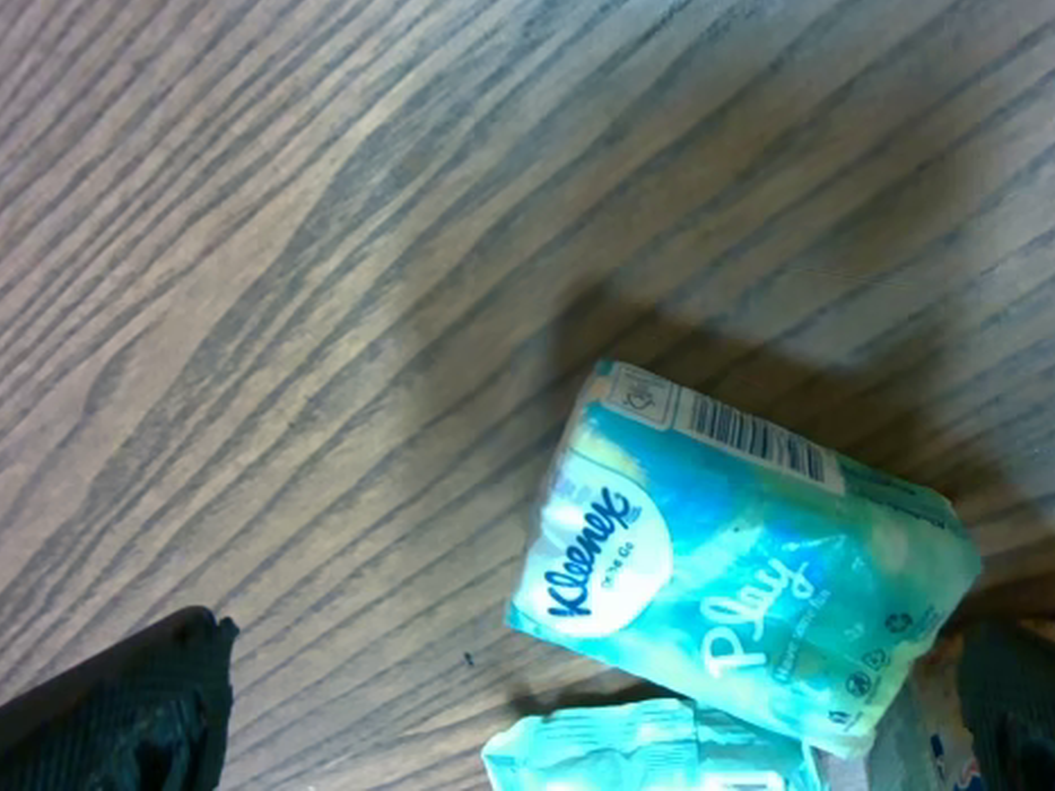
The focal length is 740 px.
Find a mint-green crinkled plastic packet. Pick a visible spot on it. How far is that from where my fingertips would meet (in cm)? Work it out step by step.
Where the fingertips would meet: pixel (611, 650), depth ~ 9.5 cm
Mint-green crinkled plastic packet: pixel (746, 568), depth ~ 12.7 cm
Ahead = object depth - fingertip depth = 12.7 - 9.5 = 3.2 cm
Right of the fingertips ~ 2.3 cm
Down from the fingertips ~ -0.2 cm
Total distance = sqrt(ahead**2 + right**2 + down**2) = sqrt(3.2**2 + 2.3**2 + (-0.2)**2) = 3.9 cm
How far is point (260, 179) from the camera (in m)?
0.143
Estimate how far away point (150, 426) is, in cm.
17.0
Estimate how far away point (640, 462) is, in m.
0.125
